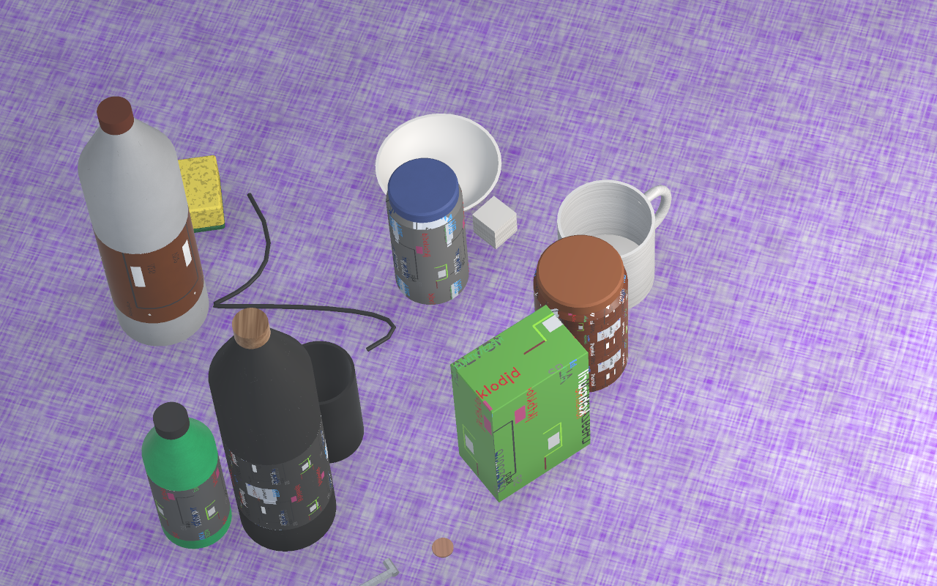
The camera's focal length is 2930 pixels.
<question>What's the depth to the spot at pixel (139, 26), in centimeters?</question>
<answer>297 centimetres.</answer>
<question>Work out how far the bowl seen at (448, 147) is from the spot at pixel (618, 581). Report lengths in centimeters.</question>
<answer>50 centimetres.</answer>
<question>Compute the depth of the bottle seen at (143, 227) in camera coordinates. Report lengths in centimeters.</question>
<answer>259 centimetres.</answer>
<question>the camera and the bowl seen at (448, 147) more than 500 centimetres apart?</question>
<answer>No.</answer>
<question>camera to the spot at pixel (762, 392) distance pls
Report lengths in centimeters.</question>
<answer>269 centimetres.</answer>
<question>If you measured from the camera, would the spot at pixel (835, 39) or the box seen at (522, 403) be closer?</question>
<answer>The box seen at (522, 403).</answer>
